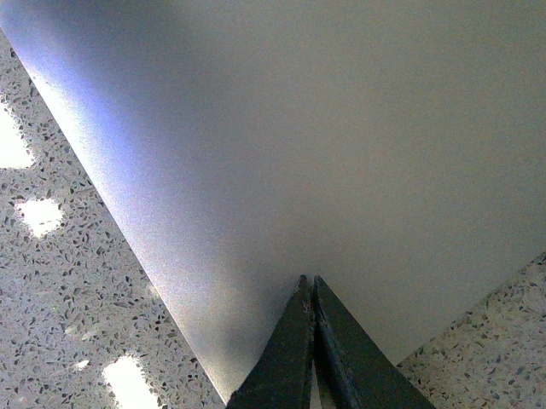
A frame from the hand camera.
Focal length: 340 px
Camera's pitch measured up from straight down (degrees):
8
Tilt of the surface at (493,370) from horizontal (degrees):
0
